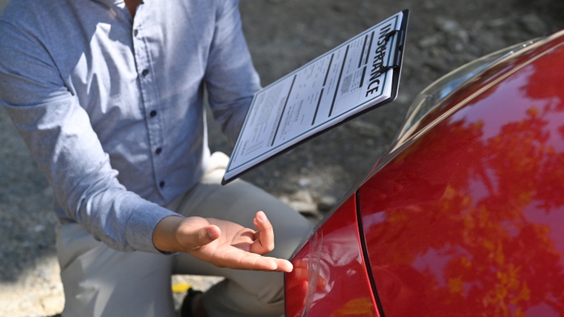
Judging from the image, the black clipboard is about twelve inches long.
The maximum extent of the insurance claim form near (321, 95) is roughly thirteen inches.
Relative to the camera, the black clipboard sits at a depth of forty-three inches.
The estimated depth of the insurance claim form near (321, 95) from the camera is forty-six inches.
